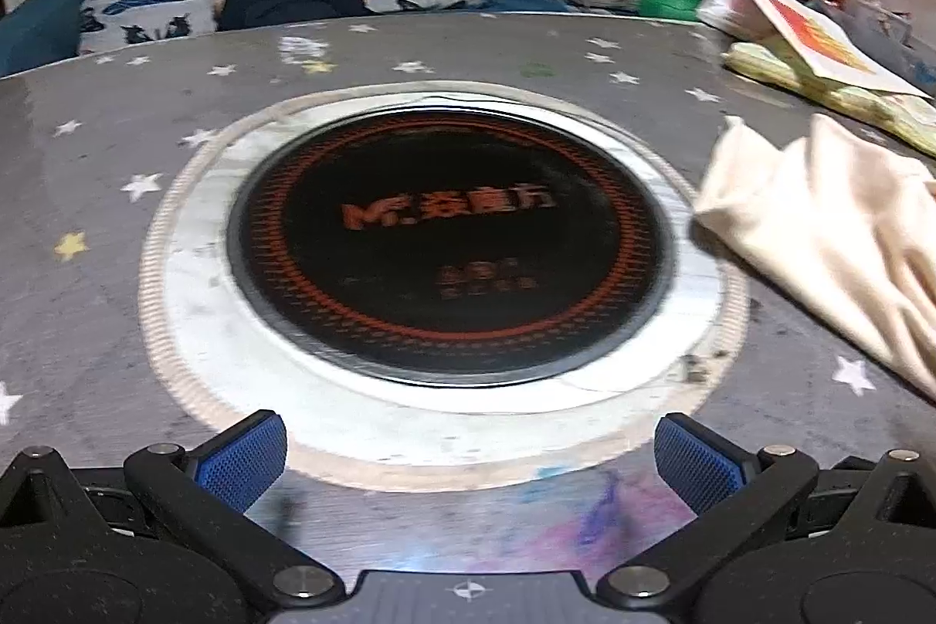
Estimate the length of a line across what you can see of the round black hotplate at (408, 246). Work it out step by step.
Physical size: about 22.7 cm
Opposite edges: (228, 246), (669, 246)
Size in pixels = 669 - 228 = 441 px
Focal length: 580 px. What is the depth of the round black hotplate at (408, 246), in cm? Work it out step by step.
Distance = focal length * physical size / size in pixels = 580 * 22.7 / 441 = 29.9 cm
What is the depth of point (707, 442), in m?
0.115
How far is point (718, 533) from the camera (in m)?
0.070
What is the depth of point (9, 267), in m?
0.240
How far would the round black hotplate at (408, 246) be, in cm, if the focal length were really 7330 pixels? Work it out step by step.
Distance = focal length * physical size / size in pixels = 7330 * 22.7 / 441 = 377.3 cm
